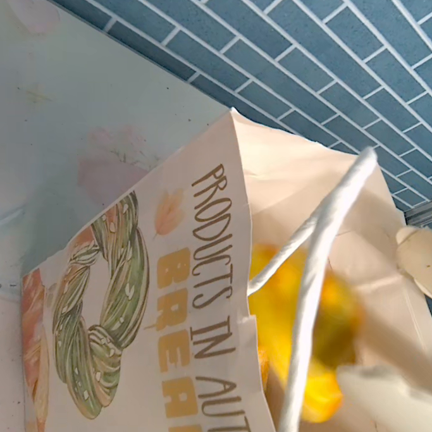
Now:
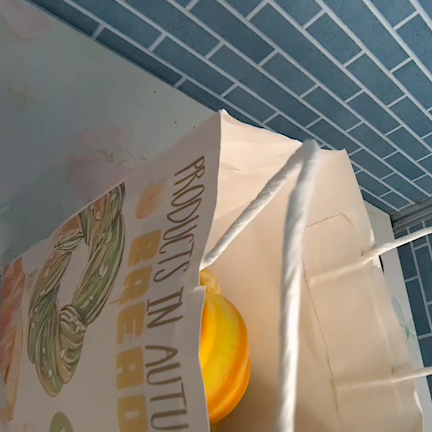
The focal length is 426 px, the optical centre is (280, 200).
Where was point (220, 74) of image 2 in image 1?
[235, 69]
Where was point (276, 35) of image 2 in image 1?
[294, 29]
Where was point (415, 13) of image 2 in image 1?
out of view
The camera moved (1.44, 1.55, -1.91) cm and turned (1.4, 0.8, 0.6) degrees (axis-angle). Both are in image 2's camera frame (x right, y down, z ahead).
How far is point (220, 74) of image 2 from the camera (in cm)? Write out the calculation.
Match in image 1: (235, 69)
Lens distortion: small, but non-square pixels can throw off triangulation
Estimated depth ~ 62.6 cm
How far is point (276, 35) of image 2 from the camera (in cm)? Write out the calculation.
Match in image 1: (294, 29)
Lens distortion: small, but non-square pixels can throw off triangulation
Estimated depth ~ 58.0 cm
